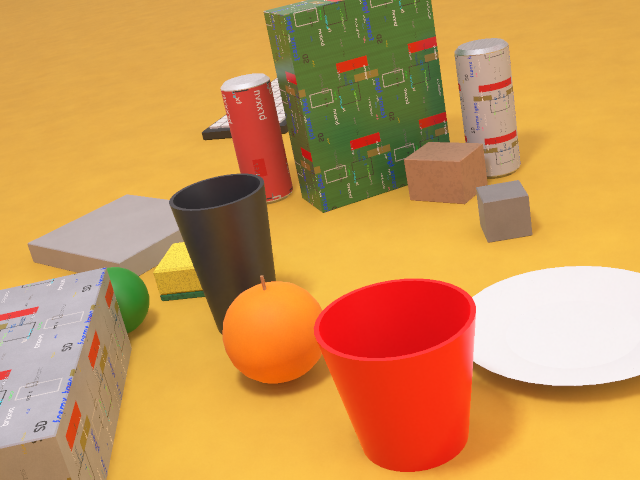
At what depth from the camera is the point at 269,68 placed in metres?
1.609

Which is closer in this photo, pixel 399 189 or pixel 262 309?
pixel 262 309

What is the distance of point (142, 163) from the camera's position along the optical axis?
1173 mm

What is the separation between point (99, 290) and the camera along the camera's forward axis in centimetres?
61.6

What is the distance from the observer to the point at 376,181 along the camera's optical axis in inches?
34.92

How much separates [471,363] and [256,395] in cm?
17.4

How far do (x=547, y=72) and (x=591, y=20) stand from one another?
325mm

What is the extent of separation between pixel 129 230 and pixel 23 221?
0.236 meters

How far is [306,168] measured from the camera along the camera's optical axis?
879 millimetres

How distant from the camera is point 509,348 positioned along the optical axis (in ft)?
1.878

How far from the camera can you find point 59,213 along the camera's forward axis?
40.88 inches

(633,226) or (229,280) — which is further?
(633,226)

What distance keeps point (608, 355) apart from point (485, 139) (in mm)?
356

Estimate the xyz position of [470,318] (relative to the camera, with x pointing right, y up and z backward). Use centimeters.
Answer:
(8.1, -4.2, -46.2)

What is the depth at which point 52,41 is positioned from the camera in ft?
8.563

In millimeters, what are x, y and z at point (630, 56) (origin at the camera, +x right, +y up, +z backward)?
(439, 259, -1208)

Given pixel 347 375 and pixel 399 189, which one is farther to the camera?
pixel 399 189
